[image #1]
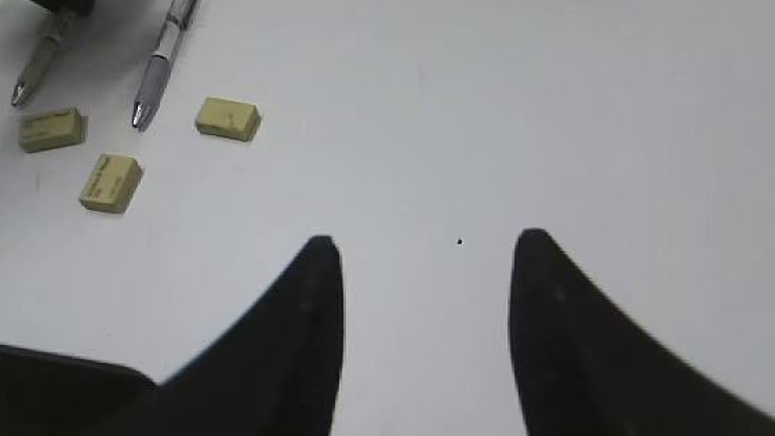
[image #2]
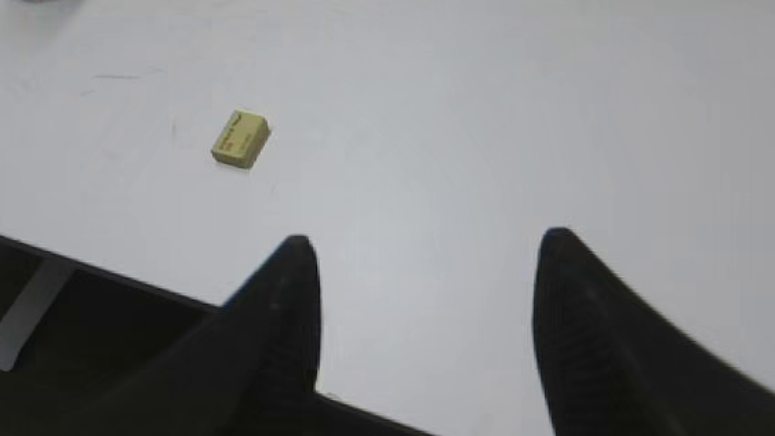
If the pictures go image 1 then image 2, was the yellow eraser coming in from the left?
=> yes
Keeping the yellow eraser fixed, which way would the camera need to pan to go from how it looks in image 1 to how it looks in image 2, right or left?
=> left
